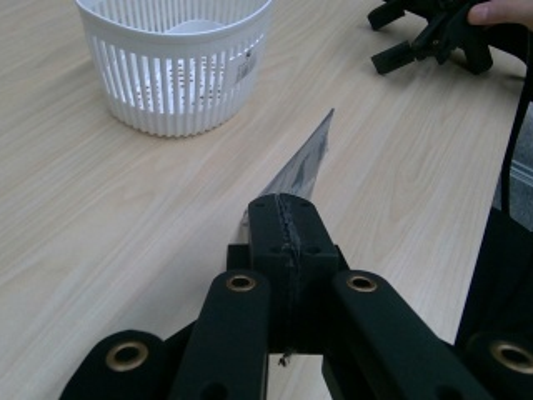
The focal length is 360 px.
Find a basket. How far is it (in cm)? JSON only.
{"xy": [177, 49], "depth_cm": 23.5}
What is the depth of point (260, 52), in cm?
30.4
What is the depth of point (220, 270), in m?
0.249
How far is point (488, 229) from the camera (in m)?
0.404
